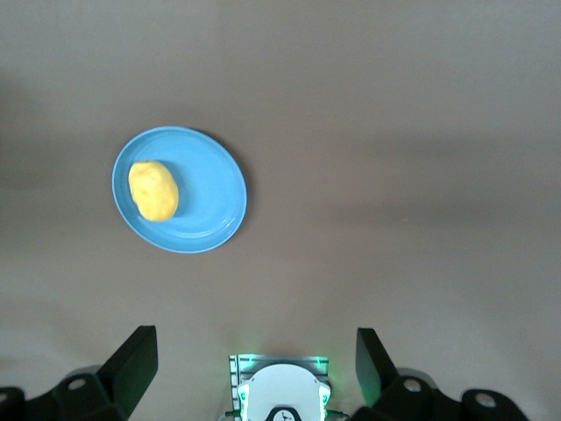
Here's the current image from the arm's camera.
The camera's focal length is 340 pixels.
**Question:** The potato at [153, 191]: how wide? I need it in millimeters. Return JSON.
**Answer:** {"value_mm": 63}

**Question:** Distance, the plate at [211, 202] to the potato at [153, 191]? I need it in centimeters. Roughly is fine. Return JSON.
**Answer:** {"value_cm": 9}

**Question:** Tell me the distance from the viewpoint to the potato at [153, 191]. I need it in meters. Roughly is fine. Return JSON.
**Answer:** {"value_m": 0.46}

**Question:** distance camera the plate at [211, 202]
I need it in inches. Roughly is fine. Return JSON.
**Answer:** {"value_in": 20}

